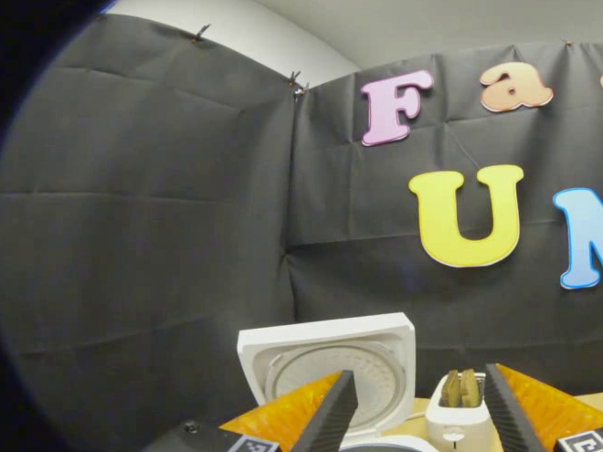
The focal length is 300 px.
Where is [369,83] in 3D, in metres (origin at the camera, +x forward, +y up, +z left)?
(1.128, 0.715, -0.238)

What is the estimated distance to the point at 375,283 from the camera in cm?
94.7

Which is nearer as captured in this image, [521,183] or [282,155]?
[521,183]

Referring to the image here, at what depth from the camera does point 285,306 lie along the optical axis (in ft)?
3.736

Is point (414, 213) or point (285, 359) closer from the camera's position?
point (285, 359)

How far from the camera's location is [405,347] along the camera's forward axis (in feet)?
1.265

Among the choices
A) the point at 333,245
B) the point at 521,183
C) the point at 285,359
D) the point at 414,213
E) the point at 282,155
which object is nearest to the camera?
the point at 285,359

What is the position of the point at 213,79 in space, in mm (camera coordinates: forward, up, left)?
(1062, 674, 436)

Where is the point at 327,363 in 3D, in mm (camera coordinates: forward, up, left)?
(380, -223, -23)

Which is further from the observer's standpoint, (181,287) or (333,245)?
(333,245)

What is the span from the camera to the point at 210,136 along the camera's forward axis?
1.061 meters

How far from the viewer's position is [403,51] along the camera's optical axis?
8.142 feet

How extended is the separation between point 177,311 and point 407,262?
78.6 centimetres

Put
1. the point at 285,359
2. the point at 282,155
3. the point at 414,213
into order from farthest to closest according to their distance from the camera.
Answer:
the point at 282,155 → the point at 414,213 → the point at 285,359

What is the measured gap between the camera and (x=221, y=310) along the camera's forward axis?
97.3 cm

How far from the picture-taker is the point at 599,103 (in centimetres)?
49.0

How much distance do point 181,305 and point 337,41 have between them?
304.6 centimetres

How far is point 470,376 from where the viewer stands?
0.487 meters

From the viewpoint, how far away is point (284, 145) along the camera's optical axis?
1.306 meters

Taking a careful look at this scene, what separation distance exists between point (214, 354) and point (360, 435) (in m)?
0.648

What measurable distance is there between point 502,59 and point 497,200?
67.9 centimetres

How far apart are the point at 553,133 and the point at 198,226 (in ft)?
4.001

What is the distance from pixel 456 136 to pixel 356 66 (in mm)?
2717
